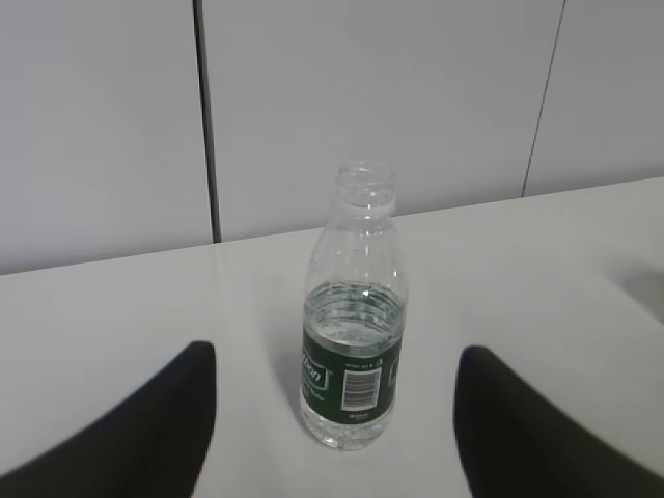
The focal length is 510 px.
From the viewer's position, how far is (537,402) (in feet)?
0.305

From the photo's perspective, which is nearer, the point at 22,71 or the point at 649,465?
the point at 649,465

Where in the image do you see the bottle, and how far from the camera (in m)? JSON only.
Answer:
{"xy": [353, 311], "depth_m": 0.271}

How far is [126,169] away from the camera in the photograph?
18.61 inches

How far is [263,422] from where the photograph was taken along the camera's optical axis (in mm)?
326

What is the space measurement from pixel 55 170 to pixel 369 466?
0.361 metres

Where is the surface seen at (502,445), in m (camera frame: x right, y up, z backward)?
(0.031, -0.039, -0.093)

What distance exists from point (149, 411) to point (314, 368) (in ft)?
0.681

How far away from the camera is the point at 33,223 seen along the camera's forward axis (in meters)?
0.469

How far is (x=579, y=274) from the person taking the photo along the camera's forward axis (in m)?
0.498

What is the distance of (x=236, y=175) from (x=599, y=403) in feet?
1.197

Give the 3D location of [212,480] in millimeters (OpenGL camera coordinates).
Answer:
(-67, -140, -289)

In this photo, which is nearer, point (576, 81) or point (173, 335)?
point (173, 335)

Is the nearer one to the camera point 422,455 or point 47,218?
point 422,455

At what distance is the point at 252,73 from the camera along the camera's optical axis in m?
0.471

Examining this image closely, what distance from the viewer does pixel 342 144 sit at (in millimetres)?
543

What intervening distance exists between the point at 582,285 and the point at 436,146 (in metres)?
0.217

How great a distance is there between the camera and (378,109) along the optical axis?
539 mm
